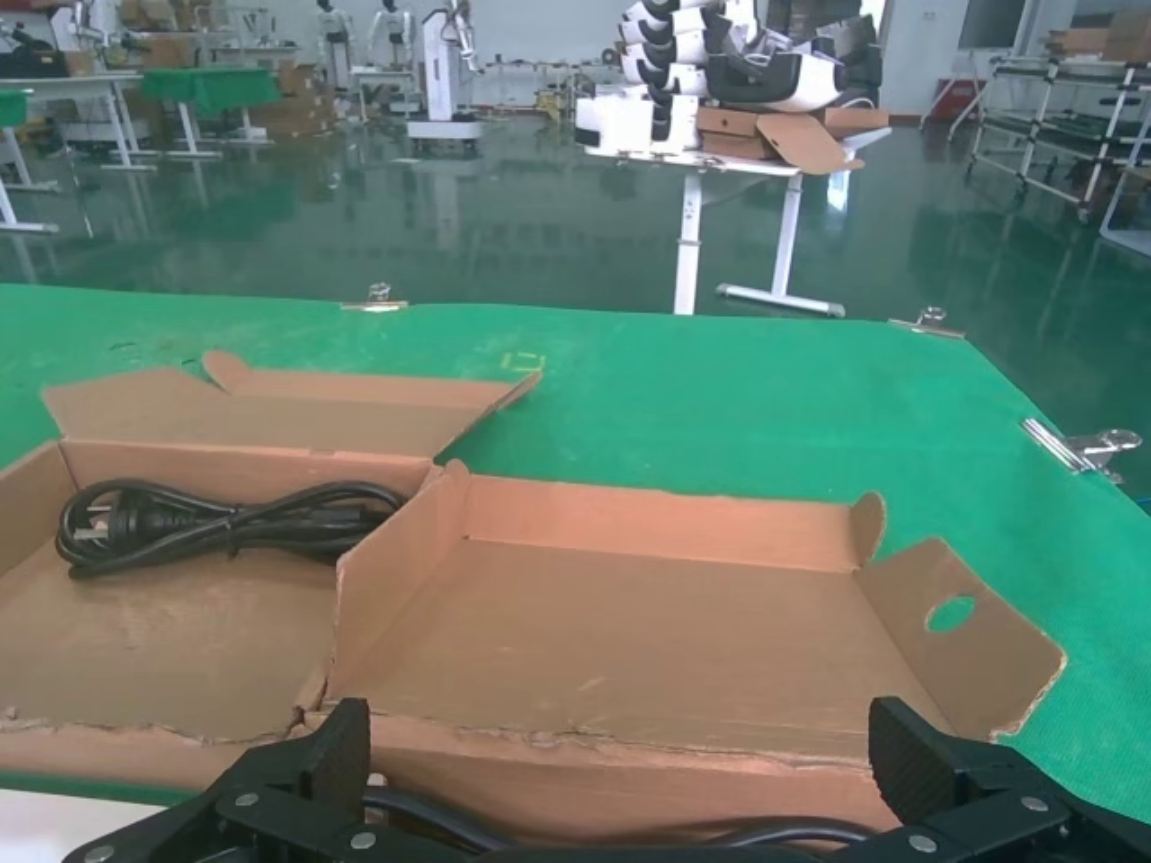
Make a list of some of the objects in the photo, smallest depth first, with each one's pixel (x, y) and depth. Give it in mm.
- black power cable: [463, 827]; 229 mm
- open cardboard box: [547, 662]; 305 mm
- open cardboard box: [166, 675]; 334 mm
- black power cable: [124, 524]; 377 mm
- silver metal clip: [1087, 453]; 502 mm
- green covered table: [740, 407]; 577 mm
- silver metal clip: [930, 320]; 761 mm
- silver metal clip: [378, 301]; 807 mm
- white folding table: [695, 200]; 1805 mm
- metal shelf rack: [1035, 130]; 3896 mm
- white folding table: [108, 87]; 4255 mm
- green covered table: [213, 90]; 4524 mm
- white robot: [448, 35]; 4731 mm
- white robot: [335, 49]; 5021 mm
- white folding table: [360, 76]; 5024 mm

